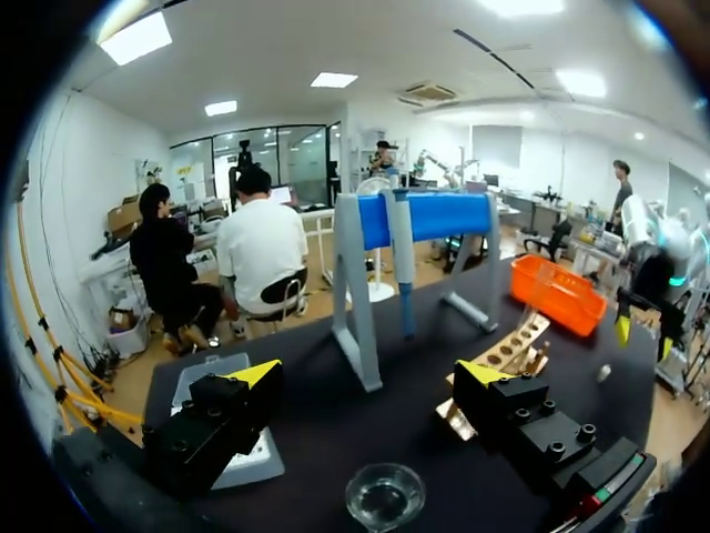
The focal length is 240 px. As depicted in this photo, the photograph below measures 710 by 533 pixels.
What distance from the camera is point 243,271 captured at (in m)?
1.013

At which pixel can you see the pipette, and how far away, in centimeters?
[405, 261], 28.7 centimeters

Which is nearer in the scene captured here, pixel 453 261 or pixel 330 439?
pixel 330 439

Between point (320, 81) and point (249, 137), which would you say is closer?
point (320, 81)

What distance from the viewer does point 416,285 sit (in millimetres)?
2190

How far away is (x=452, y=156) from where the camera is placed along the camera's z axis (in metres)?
5.315

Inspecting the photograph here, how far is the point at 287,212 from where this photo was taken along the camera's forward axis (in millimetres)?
1134

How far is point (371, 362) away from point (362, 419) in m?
0.085

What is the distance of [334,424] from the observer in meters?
0.279

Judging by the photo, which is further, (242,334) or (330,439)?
(242,334)

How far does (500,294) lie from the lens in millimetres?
571

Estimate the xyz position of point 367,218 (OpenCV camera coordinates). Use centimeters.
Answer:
(0.1, -7.5, 28.8)

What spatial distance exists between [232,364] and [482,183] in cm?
261.6

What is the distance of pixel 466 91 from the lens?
279.6cm

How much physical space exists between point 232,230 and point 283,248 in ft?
0.889

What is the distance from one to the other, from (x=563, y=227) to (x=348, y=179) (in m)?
4.115

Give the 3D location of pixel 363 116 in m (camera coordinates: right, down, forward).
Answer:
(-0.070, -3.356, 4.056)

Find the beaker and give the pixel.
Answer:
(384,495)

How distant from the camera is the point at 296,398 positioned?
317mm
